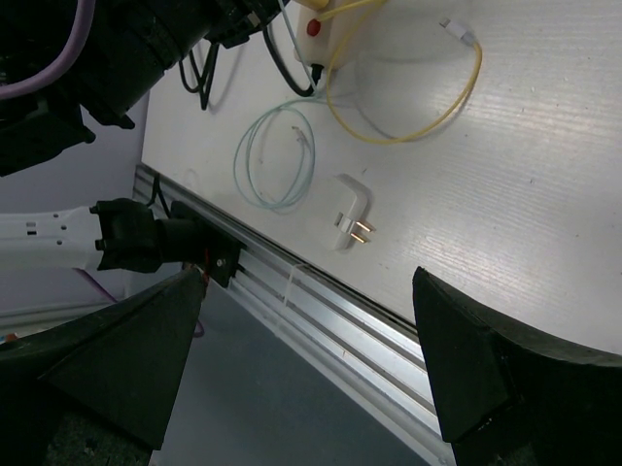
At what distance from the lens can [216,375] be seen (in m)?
0.552

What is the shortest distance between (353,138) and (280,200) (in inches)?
4.87

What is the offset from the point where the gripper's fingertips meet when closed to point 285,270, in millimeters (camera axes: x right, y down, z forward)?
(-33, 27, 291)

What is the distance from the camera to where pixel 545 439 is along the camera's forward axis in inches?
2.49

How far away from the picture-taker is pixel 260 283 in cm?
47.4

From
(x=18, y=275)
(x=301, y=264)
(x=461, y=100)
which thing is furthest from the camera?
(x=18, y=275)

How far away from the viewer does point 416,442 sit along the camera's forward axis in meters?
0.319

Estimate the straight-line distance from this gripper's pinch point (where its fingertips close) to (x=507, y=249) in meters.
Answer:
0.183

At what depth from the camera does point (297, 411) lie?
1.395ft

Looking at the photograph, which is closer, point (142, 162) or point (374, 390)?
point (374, 390)

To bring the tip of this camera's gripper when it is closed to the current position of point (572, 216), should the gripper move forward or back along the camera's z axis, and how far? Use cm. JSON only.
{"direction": "forward", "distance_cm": 9.1}

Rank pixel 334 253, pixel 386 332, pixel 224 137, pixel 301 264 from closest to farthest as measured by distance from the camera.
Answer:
1. pixel 386 332
2. pixel 334 253
3. pixel 301 264
4. pixel 224 137

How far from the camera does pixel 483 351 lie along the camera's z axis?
0.273 feet

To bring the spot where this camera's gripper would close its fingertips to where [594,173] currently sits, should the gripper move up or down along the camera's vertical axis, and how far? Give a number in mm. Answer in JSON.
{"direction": "up", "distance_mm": 54}

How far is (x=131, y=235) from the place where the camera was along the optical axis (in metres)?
0.459

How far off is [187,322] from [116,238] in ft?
1.210

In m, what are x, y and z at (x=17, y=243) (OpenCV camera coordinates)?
(-0.313, 0.012, 0.391)

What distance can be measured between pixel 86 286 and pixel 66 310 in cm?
5.4

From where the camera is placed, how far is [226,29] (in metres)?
0.290

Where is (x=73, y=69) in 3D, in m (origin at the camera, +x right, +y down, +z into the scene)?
(-0.153, -0.101, 0.236)

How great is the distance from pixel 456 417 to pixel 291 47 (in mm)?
427

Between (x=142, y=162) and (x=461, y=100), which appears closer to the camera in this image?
(x=461, y=100)

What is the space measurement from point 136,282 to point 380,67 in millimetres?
654

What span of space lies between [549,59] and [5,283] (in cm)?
84.1

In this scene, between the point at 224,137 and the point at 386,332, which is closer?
the point at 386,332

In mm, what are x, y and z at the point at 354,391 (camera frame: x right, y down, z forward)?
(34, 155, 367)

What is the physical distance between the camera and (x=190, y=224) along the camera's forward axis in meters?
0.540
